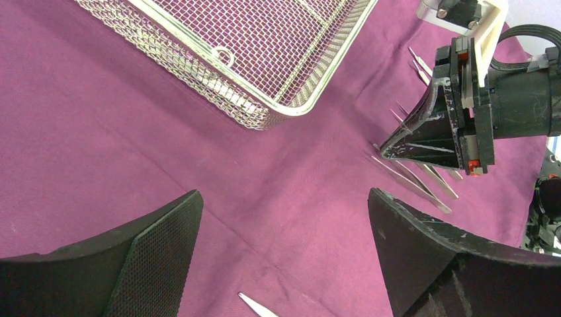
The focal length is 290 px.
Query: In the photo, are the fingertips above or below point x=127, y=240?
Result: above
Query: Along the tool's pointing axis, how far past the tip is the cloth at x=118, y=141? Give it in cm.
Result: 6.8
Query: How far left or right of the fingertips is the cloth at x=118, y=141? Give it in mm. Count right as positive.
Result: -128
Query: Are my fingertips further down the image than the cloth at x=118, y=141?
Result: yes
